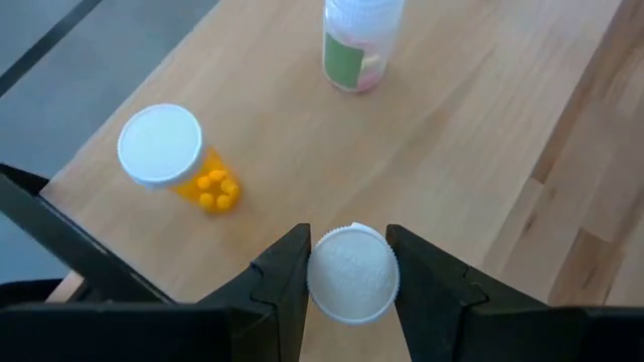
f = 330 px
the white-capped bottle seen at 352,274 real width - 2.6 cm
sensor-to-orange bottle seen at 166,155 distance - 9.6 cm
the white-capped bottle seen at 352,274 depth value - 8.8 cm
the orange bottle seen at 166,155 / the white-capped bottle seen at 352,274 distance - 6.4 cm
